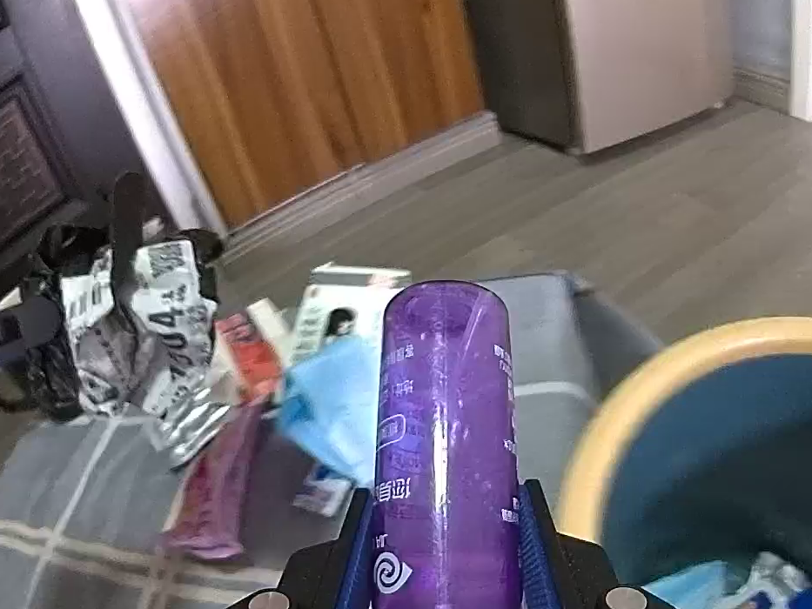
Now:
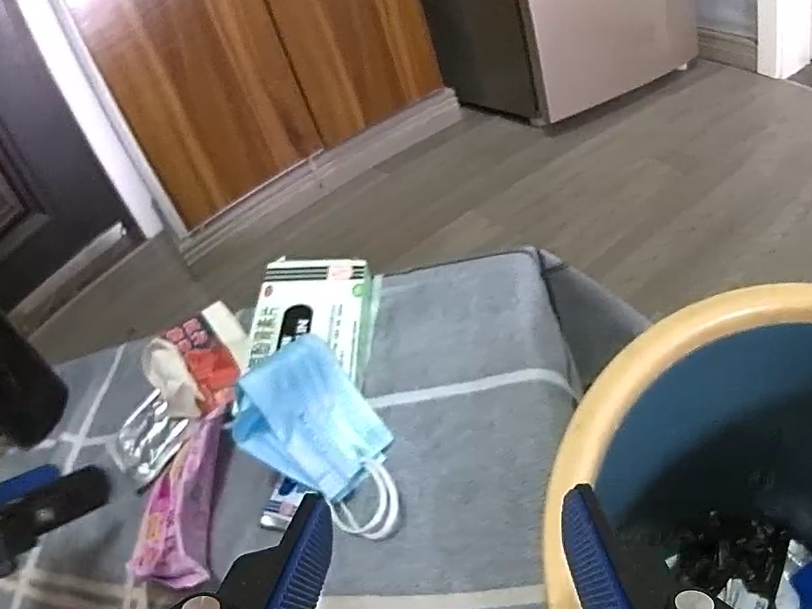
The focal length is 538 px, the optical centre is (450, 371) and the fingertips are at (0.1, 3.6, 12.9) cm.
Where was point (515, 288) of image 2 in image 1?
[545, 307]
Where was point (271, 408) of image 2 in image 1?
[314, 400]
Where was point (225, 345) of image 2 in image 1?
[268, 340]
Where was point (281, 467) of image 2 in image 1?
[320, 455]
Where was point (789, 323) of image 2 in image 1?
[795, 353]
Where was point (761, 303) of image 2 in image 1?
[768, 333]
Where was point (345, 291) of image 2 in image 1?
[386, 299]
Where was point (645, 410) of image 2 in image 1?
[657, 427]
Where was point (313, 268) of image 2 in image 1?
[358, 274]
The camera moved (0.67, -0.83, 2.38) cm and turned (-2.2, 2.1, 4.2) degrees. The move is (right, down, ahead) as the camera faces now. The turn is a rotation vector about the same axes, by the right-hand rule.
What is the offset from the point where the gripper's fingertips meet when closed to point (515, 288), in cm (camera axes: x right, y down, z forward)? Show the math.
Match in image 1: (545, 307)
Lens distortion: small
With the camera's turn undone = (545, 307) rotated by (2.2, -2.1, -4.2) degrees = (520, 280)
Parallax in y = 280 − 288 = -8 px, too small to triangulate
Depth by eye ≈ 32.9 cm
Right of the camera = (x − centre x) × depth / focal length = (515 − 450) × 32.9 / 538 = 4.0 cm
Down from the camera = (y − centre y) × depth / focal length = (288 − 371) × 32.9 / 538 = -5.1 cm
From the fingertips = (right, down, depth) − fingertips = (4.0, -5.1, 32.9) − (0.1, 3.6, 12.9) = (3.9, -8.7, 20.0) cm
Is that point where the fingertips would close? no
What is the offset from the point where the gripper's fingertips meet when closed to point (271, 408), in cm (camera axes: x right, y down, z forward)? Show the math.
Match in image 1: (314, 400)
Lens distortion: too large to triangulate
Depth by eye ≈ 23.8 cm
Right of the camera ≈ -8.3 cm
Down from the camera ≈ 1.7 cm
From the fingertips = (right, down, depth) − fingertips = (-8.3, 1.7, 23.8) − (0.1, 3.6, 12.9) = (-8.4, -1.9, 10.9) cm
Is that point where the fingertips would close? no
